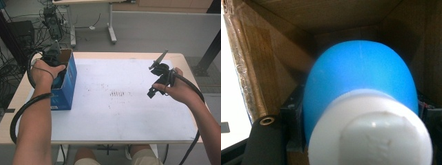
- Report the depth value at the white cap at (369, 138). In inches, please. A rough figure will do.
- The camera's distance to the white cap at (369, 138) comes out to 2 in.
- Report the depth value at the spot at (295, 115). In inches, please. A rough figure will do.
- The camera's distance to the spot at (295, 115) comes out to 3 in.
- Report the depth value at the blue rounded bottle at (362, 73). In inches, please. A rough figure will do.
- The camera's distance to the blue rounded bottle at (362, 73) comes out to 3 in.
- Report the depth value at the spot at (311, 119). In inches, please. A rough figure will do.
- The camera's distance to the spot at (311, 119) comes out to 3 in.
- Report the depth value at the spot at (224, 75). In inches, please. A rough figure will do.
- The camera's distance to the spot at (224, 75) comes out to 11 in.
- Report the depth value at the spot at (343, 73). In inches, please. A rough figure will do.
- The camera's distance to the spot at (343, 73) comes out to 3 in.
